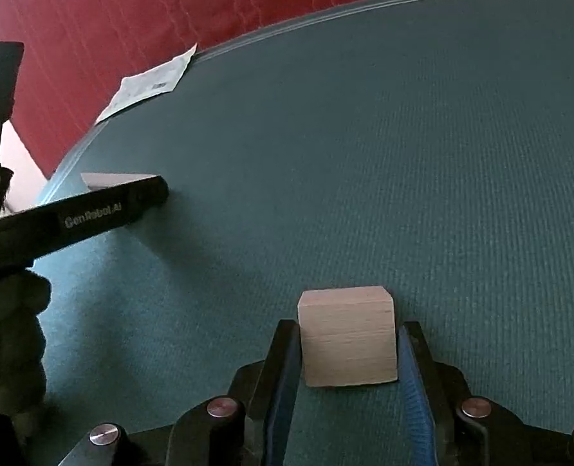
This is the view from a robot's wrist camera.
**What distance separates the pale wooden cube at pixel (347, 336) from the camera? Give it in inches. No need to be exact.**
5 in

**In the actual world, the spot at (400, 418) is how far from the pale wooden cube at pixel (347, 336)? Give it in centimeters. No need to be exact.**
3 cm

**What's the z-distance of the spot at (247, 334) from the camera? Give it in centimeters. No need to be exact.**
15 cm

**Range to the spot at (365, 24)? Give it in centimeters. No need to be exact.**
33 cm

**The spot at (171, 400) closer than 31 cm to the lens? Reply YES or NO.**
YES

